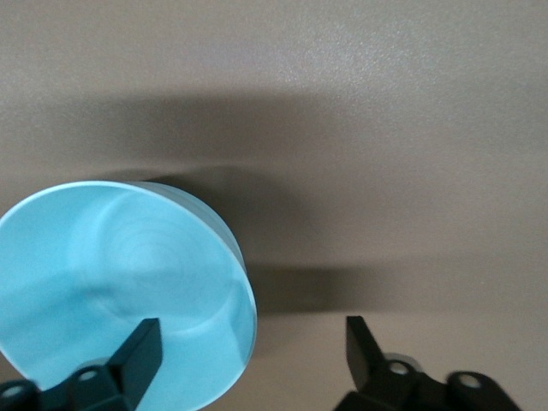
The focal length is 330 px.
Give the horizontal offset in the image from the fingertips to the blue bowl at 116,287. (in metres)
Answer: left by 0.081 metres
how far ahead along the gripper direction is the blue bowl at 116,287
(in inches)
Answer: 1.1 inches
